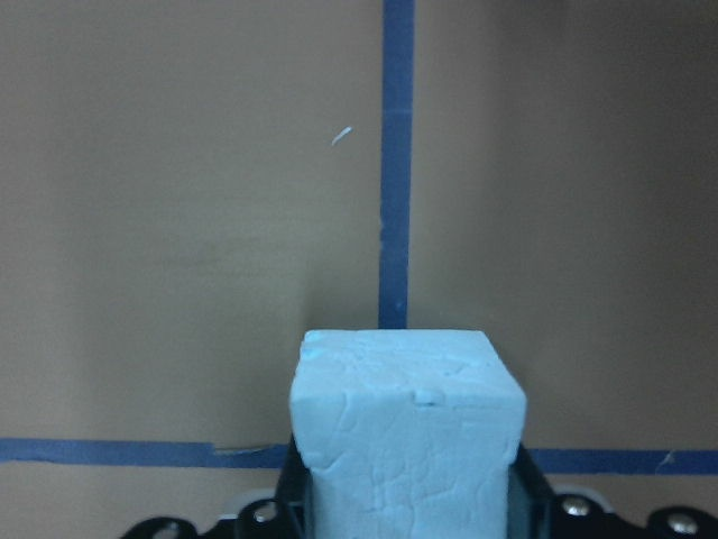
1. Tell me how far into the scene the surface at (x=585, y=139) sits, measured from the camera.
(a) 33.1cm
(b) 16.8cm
b
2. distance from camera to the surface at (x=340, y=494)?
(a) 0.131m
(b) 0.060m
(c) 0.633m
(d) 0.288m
a
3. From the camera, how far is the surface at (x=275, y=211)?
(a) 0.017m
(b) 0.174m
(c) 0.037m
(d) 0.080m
b
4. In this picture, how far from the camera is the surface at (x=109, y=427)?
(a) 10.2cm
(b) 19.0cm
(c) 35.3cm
b
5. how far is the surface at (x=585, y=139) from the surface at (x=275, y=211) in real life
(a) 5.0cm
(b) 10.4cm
b
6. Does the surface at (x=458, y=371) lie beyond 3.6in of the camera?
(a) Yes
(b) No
a
